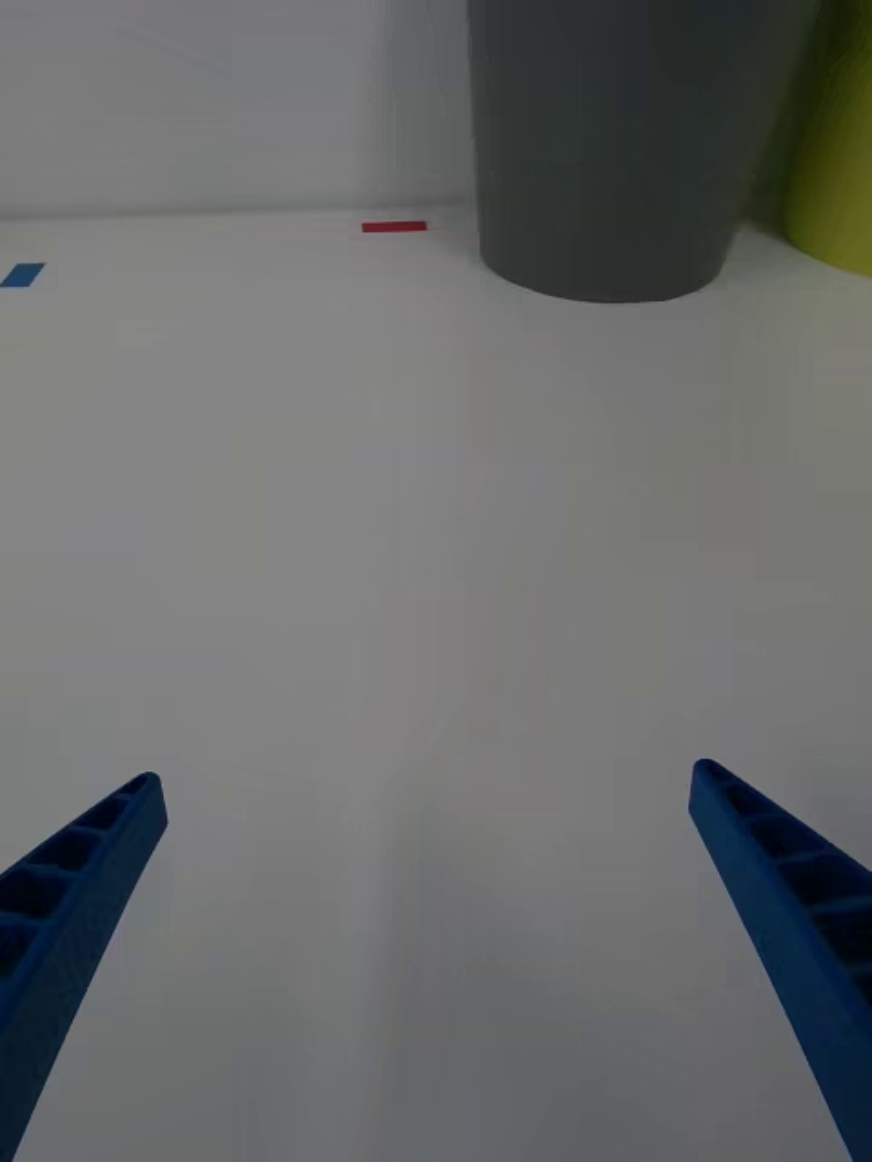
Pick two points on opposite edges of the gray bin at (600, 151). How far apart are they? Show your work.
True size ≈ 16.0 cm
Edges: (476, 150), (762, 150)
Apparent size = 762 - 476 = 286 px
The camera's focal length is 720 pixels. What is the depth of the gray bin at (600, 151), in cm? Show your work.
Distance from the camera = focal length · true size / apparent size = 720 · 16.0 / 286 = 40.3 cm
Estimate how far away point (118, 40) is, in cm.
47.2
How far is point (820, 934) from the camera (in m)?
0.090
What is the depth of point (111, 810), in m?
0.122
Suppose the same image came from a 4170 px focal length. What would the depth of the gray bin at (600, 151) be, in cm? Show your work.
Distance from the camera = focal length · true size / apparent size = 4170 · 16.0 / 286 = 233.3 cm
